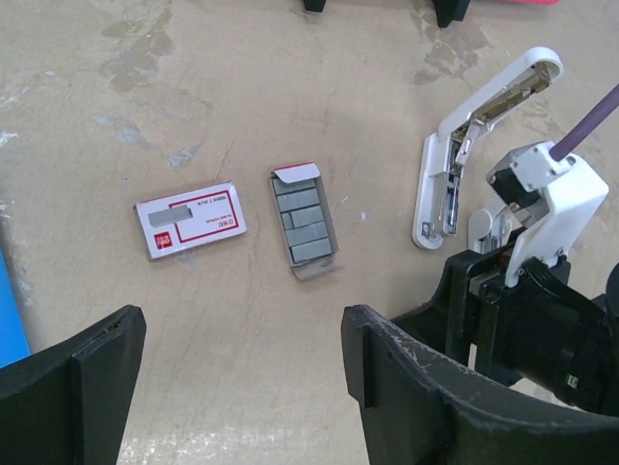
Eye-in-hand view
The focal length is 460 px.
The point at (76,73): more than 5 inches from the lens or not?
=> Yes
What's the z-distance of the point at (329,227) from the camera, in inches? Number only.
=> 14.0
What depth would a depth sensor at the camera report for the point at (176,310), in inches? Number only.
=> 11.8
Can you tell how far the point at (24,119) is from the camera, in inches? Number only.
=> 10.6
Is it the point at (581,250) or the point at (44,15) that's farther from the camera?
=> point at (581,250)
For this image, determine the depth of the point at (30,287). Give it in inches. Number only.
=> 10.3
